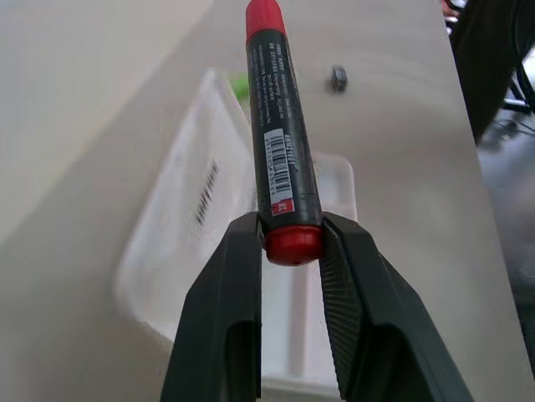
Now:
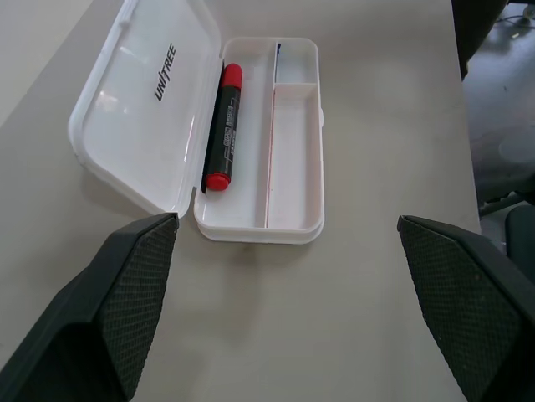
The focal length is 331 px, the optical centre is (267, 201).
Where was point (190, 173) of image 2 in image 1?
hidden
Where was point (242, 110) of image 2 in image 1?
hidden
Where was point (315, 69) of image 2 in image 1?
[349, 186]
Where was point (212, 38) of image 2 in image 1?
[250, 151]
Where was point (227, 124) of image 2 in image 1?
hidden
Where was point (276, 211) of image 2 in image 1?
[312, 352]
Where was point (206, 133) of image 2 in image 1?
hidden
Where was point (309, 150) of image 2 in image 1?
hidden
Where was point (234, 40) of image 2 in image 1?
hidden
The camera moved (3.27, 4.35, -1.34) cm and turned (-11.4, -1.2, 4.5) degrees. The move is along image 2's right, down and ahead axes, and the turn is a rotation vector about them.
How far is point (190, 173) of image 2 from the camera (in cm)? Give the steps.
In image 1: hidden, so can't triangulate
Estimated depth ≈ 22.5 cm
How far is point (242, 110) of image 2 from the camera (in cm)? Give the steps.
In image 1: hidden, so can't triangulate
Estimated depth ≈ 28.4 cm
